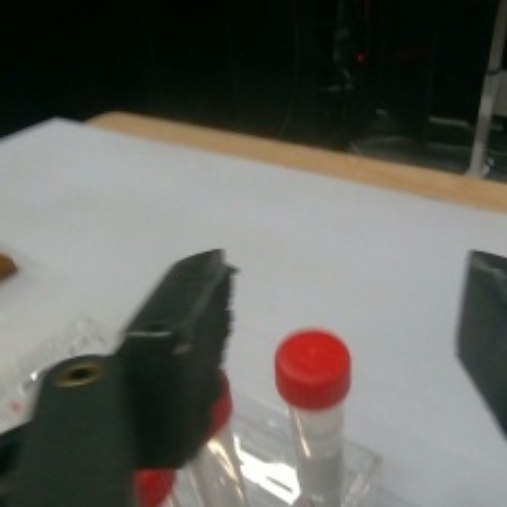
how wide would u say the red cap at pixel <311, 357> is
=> 1.9 centimeters
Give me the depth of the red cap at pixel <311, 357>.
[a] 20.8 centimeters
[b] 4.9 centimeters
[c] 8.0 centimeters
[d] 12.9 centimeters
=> d
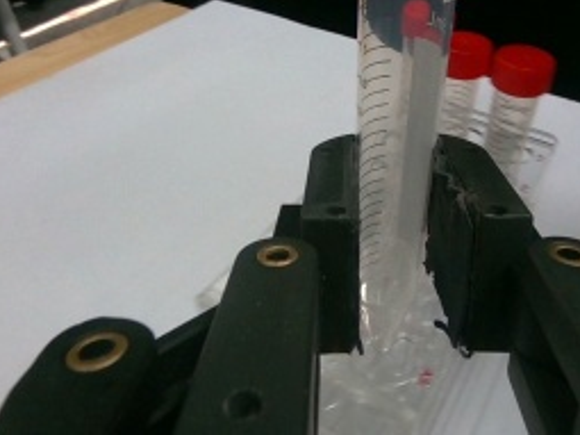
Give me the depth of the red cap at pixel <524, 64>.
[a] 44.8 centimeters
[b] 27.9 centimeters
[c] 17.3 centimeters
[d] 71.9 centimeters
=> c
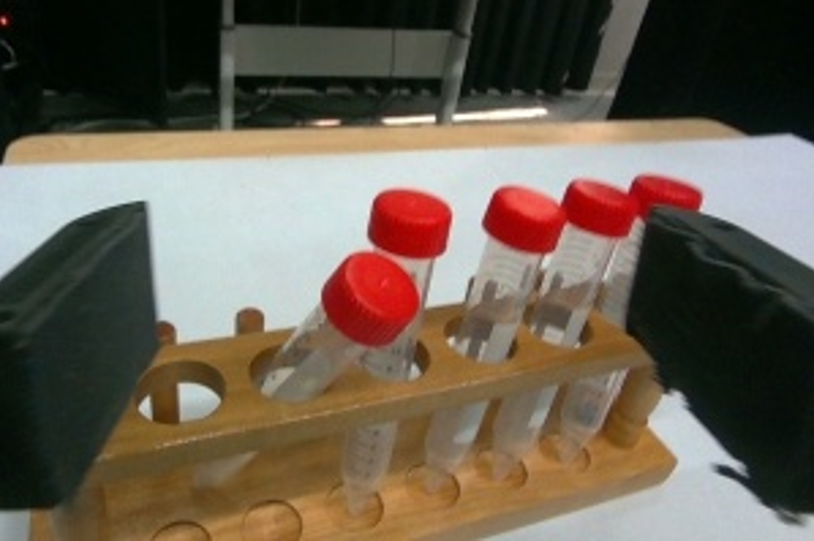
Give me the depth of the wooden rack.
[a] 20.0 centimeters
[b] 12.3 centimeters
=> a
